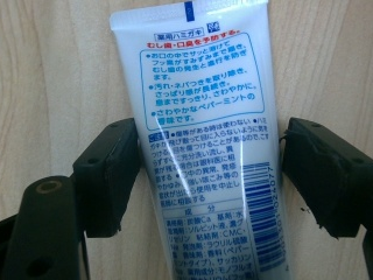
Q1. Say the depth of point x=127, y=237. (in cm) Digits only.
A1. 11.1

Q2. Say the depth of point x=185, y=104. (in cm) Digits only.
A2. 8.5

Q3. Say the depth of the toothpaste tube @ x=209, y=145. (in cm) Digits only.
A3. 8.3

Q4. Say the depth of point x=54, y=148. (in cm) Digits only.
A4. 11.1

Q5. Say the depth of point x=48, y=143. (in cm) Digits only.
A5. 11.1

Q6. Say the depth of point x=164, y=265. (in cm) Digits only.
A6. 11.1

